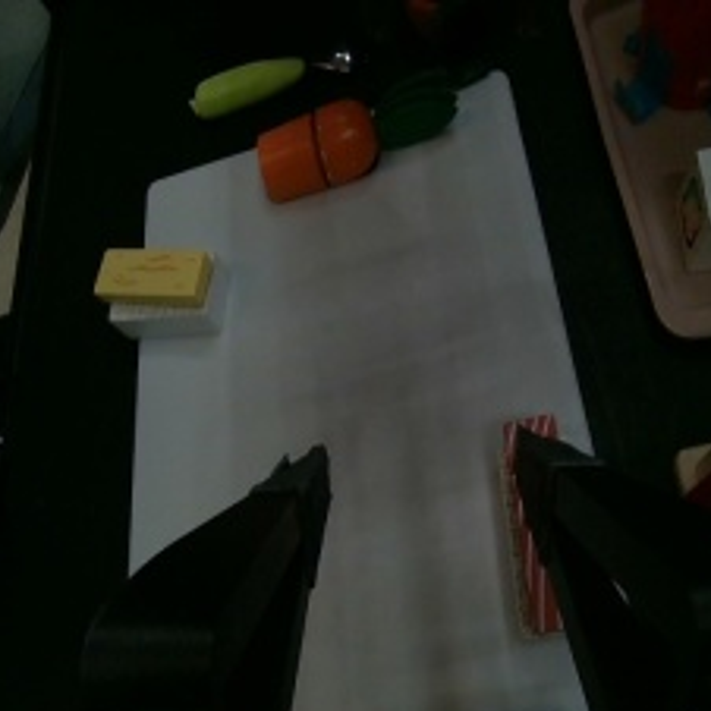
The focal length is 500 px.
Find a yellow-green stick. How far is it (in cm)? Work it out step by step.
Pixel: (246, 83)
Endpoints: (193, 105), (304, 61)
Size in the image = √((304 − 193)² + (105 − 61)²) = 119 px
Actual size ≈ 8.6 cm
Depth = focal length × actual size ÷ size in the image = 500 × 8.6 ÷ 119 = 36.1 cm
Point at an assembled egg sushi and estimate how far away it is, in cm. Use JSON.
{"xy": [155, 284], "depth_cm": 29.3}
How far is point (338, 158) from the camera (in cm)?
31.6
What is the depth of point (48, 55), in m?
0.44
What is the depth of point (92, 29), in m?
0.44
